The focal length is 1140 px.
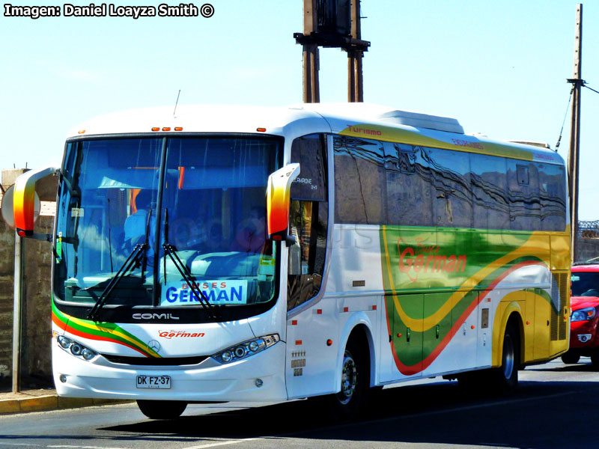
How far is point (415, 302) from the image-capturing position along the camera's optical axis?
1396 centimetres

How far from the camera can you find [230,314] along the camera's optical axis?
35.3 feet

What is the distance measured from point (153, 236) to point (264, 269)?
1131mm

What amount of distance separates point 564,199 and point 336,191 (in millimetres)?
7617

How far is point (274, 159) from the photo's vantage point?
36.4 ft

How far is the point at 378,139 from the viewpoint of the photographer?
13281 millimetres

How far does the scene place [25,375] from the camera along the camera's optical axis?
1570 centimetres

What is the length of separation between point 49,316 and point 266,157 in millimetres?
6196

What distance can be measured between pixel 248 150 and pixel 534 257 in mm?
7681

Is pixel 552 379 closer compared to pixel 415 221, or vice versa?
pixel 415 221

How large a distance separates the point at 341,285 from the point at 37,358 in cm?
564

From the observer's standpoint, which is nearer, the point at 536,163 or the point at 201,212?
the point at 201,212

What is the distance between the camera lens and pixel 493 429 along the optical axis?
12141mm

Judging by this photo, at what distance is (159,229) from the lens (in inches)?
433

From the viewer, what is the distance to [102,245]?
36.7 feet

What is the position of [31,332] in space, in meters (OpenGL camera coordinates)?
(-3.72, -1.51, -15.82)

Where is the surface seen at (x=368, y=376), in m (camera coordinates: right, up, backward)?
(0.78, -1.71, -12.77)

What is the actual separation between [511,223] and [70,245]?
753 cm

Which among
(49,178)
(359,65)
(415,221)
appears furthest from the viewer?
(359,65)

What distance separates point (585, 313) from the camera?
20.5 meters

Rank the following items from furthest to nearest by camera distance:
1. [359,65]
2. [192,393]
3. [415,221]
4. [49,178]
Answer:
[359,65] → [49,178] → [415,221] → [192,393]

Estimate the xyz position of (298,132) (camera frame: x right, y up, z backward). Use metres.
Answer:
(-0.01, 0.93, -11.41)

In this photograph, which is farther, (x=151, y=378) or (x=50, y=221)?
(x=50, y=221)
